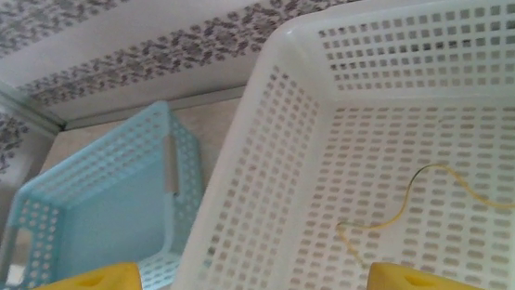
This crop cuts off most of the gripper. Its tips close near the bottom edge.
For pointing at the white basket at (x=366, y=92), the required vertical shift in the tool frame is down.
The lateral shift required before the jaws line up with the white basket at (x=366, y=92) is 12.4 cm to the right.
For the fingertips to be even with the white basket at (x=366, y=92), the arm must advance 30.8 cm.
